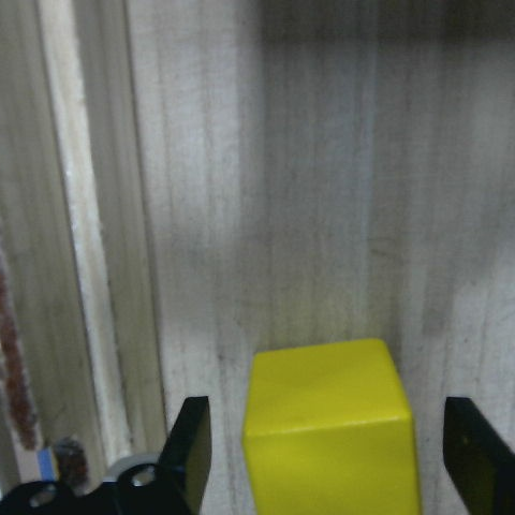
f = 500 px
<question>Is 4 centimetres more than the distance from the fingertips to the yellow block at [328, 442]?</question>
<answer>yes</answer>
